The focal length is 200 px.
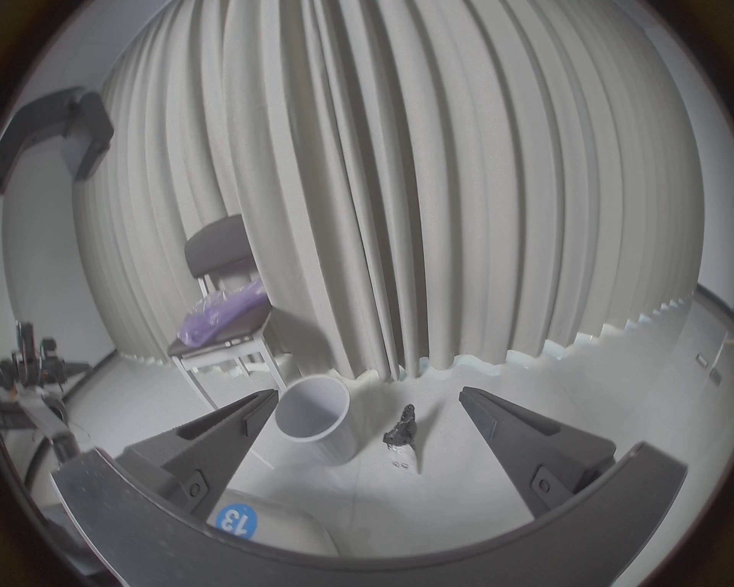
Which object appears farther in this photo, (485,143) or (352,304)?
(352,304)

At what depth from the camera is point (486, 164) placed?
474mm

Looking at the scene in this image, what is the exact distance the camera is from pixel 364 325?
0.764 meters

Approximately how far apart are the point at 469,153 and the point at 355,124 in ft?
1.169

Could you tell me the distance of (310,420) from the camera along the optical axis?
60.7cm

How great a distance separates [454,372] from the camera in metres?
0.777

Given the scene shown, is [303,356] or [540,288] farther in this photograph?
[303,356]

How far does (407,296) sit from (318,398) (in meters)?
0.455

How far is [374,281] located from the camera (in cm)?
60.8

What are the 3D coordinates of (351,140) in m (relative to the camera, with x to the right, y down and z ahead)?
(-0.041, -0.416, 0.446)

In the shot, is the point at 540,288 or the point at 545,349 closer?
the point at 540,288

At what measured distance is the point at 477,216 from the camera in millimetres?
562

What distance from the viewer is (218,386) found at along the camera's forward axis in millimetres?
912

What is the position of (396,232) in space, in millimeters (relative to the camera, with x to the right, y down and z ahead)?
(88, -183, 555)

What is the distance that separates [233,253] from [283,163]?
442mm

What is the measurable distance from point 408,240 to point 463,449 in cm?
67.2

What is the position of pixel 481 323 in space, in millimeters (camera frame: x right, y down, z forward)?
(449, 111, 702)

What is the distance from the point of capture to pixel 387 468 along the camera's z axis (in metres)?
0.477

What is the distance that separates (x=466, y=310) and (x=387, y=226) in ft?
1.423

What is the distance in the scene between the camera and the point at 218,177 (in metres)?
0.691

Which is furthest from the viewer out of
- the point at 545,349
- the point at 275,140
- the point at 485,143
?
the point at 545,349

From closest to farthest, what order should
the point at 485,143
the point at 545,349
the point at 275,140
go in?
the point at 485,143, the point at 275,140, the point at 545,349

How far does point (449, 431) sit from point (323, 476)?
431mm
